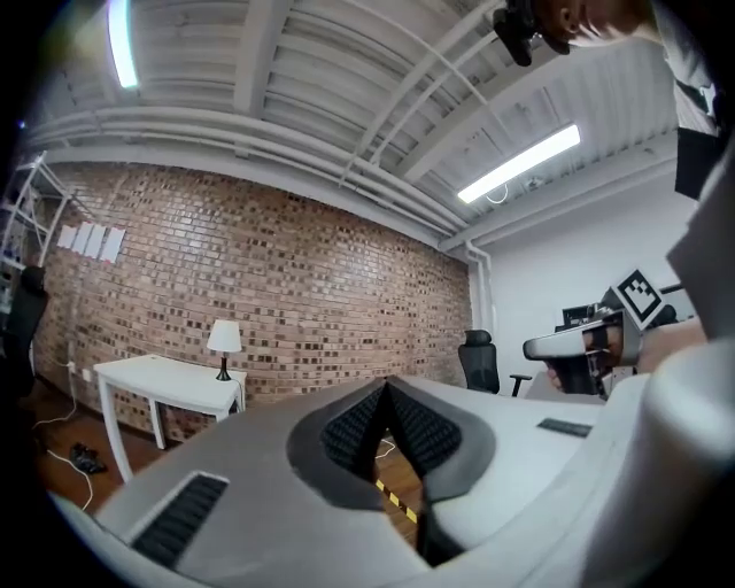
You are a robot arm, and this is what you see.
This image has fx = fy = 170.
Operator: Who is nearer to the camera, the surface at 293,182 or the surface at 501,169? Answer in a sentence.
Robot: Looking at the surface at 293,182 and the surface at 501,169, what sits nearer the lens is the surface at 501,169.
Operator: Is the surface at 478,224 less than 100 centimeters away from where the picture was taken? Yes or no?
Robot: No.
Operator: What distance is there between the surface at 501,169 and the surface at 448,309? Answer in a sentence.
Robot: In the real scene, the surface at 501,169 and the surface at 448,309 are separated by 175 centimeters, point to point.
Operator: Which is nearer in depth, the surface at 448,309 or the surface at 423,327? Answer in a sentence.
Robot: Between the surface at 448,309 and the surface at 423,327, the one closer to the camera is the surface at 423,327.
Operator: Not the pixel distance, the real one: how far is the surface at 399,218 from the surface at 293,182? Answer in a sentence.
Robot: distance from the surface at 399,218 to the surface at 293,182 is roughly 127 centimeters
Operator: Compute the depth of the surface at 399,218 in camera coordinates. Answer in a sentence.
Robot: The surface at 399,218 has a depth from the camera of 206 centimeters.
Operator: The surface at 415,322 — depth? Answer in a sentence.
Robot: The range from the camera to the surface at 415,322 is 191 centimeters.
